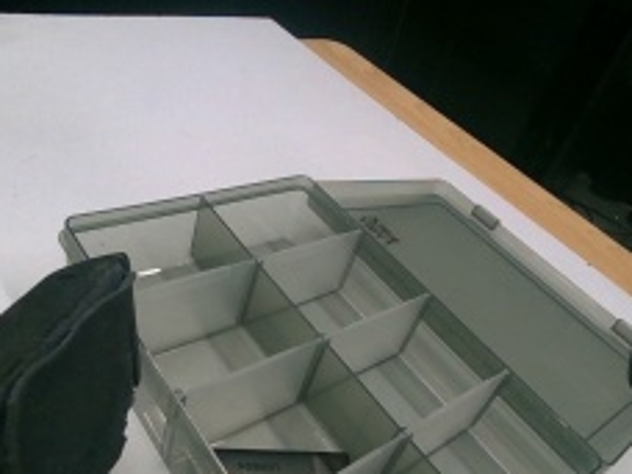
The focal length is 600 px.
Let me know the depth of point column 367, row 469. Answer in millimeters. 203 millimeters
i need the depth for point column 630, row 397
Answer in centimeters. 31.8 centimeters
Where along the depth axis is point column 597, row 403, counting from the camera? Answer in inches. 12.1 inches
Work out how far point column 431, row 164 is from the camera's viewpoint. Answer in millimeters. 474 millimeters
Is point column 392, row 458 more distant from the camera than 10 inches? No
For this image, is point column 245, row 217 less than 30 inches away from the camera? Yes
